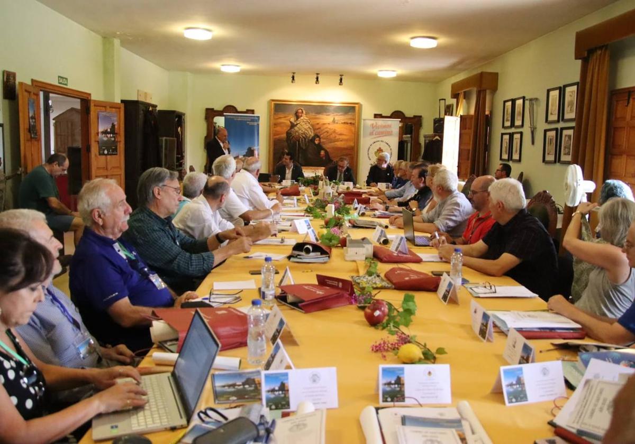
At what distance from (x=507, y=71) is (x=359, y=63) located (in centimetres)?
281

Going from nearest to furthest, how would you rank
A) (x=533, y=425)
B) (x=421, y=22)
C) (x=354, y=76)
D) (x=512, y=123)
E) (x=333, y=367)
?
(x=533, y=425)
(x=333, y=367)
(x=421, y=22)
(x=512, y=123)
(x=354, y=76)

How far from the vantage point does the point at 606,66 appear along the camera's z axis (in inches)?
227

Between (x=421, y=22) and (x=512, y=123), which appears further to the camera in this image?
(x=512, y=123)

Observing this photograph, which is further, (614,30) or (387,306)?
(614,30)

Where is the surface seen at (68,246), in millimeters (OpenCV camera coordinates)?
(-3316, 328, 7301)

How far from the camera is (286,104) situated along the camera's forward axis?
1291 cm

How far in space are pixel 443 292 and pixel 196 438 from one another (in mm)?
1714

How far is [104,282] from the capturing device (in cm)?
239

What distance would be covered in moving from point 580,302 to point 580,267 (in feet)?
1.57

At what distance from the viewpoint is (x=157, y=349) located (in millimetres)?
1938

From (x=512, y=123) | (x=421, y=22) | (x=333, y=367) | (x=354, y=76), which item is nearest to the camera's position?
(x=333, y=367)

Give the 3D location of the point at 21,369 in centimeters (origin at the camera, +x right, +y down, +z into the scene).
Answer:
(-86, 43, 158)

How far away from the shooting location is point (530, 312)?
92.9 inches

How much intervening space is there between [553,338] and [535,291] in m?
1.16

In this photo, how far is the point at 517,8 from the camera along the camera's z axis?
19.7 ft

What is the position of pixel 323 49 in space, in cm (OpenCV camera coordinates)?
(10, -283, 900)

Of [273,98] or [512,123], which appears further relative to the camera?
[273,98]

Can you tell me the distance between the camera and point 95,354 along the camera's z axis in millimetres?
2189

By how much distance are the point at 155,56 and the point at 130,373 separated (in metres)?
9.80

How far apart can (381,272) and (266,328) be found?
1375 millimetres

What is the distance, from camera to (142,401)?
147 centimetres

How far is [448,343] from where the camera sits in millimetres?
2051
